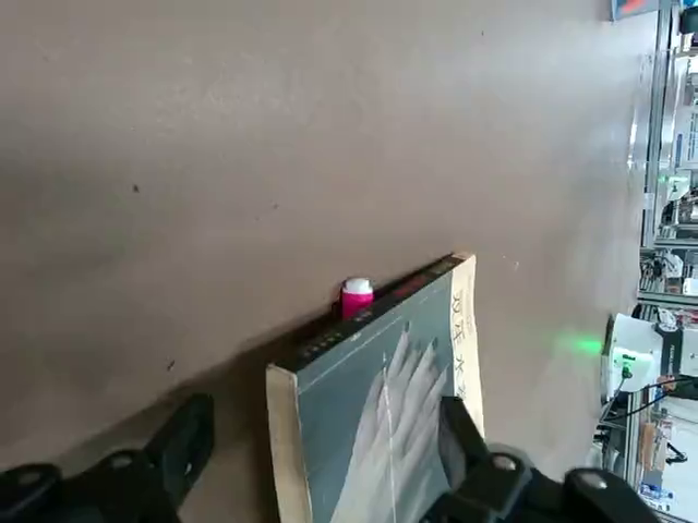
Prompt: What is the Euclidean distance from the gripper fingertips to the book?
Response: 22 millimeters

